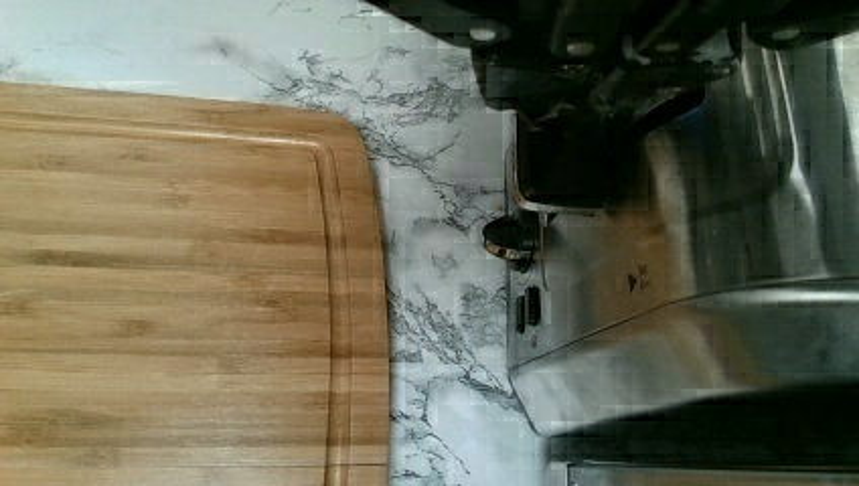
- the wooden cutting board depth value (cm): 27.3
